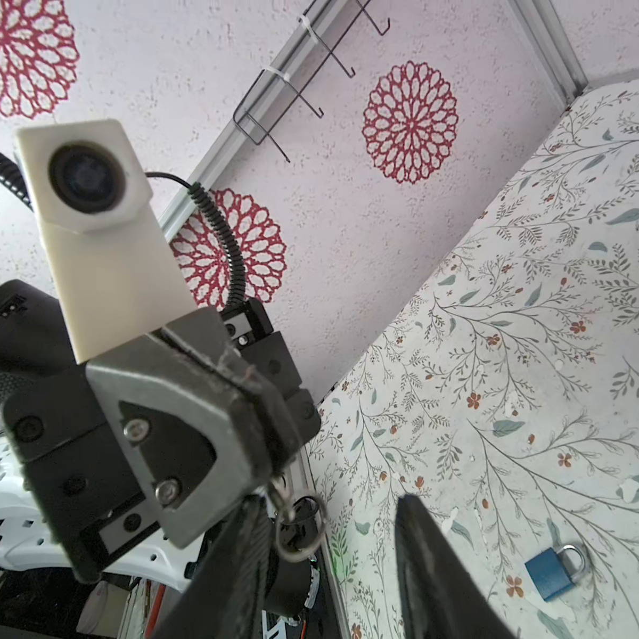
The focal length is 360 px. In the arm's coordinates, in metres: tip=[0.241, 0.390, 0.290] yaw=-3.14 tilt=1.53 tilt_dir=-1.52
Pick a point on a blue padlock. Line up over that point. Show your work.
Blue padlock: at (552, 572)
Spot straight below the gripper: (327, 515)
Offset right in the picture ≈ -0.027 m, ignoring height (the point only appears right of the landing spot because of the viewpoint)
Offset up in the picture ≈ 0.078 m, ignoring height (the point only appears below the landing spot because of the viewpoint)
Picture right, in the arm's axes = (cos(yaw), sin(yaw)) = (cos(-3.14), sin(-3.14)) = (-1.000, -0.002)
Picture up, in the arm's axes = (-sin(yaw), cos(yaw)) = (0.002, -1.000)
Move = offset right × picture right + offset up × picture up = -0.027 × (-1.000, -0.002) + 0.078 × (0.002, -1.000) = (0.027, -0.078) m
New position = tip + move = (0.241, 0.390) + (0.027, -0.078) = (0.268, 0.312) m
Distance to move = √(0.027² + (-0.078)²) = 0.083 m
Lined up before moving (within 0.02 m)? 0.083 ≥ 0.02, so no
